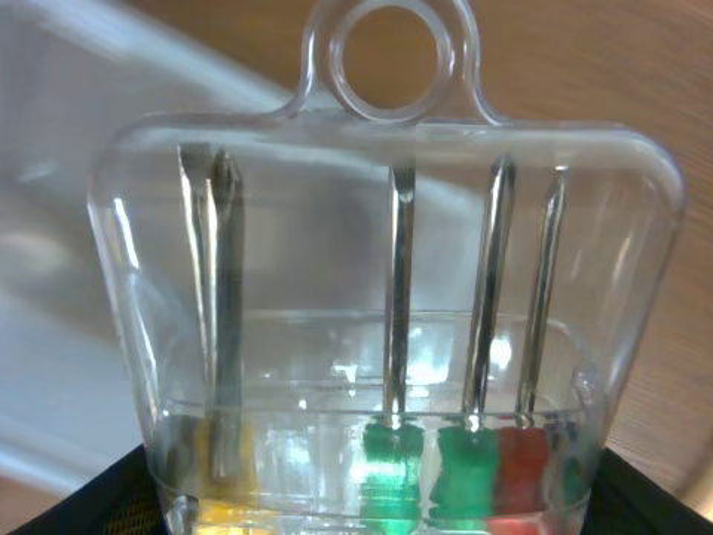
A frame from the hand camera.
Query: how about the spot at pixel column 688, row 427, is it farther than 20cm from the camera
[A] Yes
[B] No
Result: [A] Yes
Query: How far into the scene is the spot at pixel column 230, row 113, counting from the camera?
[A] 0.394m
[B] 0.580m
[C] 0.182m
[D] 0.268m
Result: [D] 0.268m
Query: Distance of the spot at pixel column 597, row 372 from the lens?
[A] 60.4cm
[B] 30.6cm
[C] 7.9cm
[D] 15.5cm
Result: [B] 30.6cm
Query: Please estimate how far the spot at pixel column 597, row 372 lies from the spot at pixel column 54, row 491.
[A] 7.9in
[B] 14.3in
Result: [B] 14.3in
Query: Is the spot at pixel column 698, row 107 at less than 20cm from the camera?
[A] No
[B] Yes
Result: [A] No
